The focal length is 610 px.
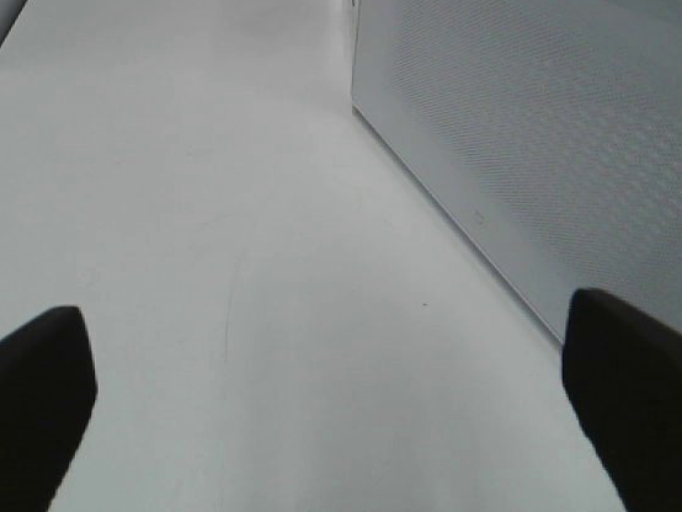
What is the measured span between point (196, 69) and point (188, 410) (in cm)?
33.6

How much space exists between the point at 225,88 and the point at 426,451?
363 mm

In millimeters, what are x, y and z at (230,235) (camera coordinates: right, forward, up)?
(-82, 451, 15)

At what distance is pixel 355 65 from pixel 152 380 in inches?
11.63

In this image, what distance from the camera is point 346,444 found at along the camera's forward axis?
0.364 metres

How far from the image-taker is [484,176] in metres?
0.408

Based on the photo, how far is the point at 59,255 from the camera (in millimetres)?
432

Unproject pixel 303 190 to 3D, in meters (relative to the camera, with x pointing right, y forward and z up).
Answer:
(-0.030, 0.482, 0.053)

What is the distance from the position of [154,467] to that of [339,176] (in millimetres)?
254

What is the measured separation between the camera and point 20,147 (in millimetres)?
494

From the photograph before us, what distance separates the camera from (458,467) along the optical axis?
1.186ft

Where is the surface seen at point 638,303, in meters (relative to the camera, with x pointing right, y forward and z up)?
(0.159, 0.334, -0.025)

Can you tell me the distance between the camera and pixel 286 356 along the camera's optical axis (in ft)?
1.298

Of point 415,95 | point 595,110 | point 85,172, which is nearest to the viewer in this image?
point 595,110

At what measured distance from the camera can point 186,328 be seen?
1.324 feet

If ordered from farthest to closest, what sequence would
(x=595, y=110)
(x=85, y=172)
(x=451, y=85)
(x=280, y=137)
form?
(x=280, y=137) → (x=85, y=172) → (x=451, y=85) → (x=595, y=110)

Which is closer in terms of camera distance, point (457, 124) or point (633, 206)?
point (633, 206)

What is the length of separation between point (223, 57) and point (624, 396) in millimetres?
546

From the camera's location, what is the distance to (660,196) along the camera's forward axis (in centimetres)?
29.6

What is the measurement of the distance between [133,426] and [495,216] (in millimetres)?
264

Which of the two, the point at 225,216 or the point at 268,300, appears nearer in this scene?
the point at 268,300

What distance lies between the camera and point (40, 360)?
0.102m

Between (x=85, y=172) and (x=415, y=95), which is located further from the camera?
(x=85, y=172)
